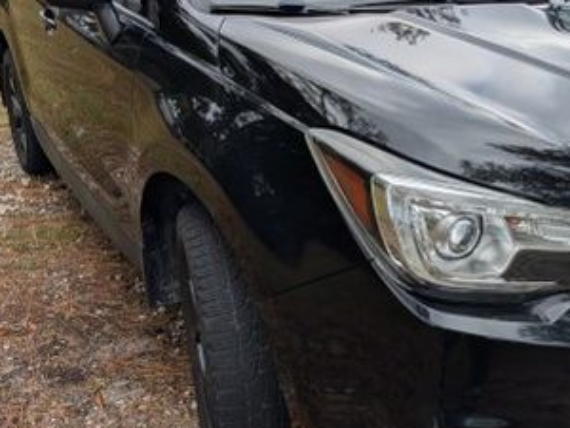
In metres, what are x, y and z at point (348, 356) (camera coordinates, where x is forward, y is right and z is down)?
(1.53, 0.13, 0.29)

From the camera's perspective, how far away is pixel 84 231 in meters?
3.96

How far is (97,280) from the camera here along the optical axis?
11.4 ft

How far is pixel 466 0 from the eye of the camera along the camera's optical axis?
7.83 feet

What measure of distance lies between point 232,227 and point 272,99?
314 mm

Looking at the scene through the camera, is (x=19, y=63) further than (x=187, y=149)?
Yes

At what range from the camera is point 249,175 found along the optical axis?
1.71 m

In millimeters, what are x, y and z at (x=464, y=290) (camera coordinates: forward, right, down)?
(1377, 339, 143)

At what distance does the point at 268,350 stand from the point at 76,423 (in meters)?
1.06

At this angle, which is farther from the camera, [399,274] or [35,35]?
[35,35]

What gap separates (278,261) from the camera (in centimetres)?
164

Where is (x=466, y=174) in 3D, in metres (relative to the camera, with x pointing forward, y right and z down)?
(1.41, 0.35, -0.08)

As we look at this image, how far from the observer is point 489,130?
1484 mm

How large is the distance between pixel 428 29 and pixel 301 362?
100cm

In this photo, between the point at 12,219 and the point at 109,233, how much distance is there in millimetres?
1424

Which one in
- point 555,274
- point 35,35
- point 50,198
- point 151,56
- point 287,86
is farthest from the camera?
point 50,198

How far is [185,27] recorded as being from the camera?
203 centimetres

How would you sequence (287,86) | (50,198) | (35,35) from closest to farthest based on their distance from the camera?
(287,86)
(35,35)
(50,198)

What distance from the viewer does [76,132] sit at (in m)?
3.13

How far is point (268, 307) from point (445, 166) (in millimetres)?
544

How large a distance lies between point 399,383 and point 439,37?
100 cm

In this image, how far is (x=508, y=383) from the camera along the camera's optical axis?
1.37 metres

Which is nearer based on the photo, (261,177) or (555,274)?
(555,274)
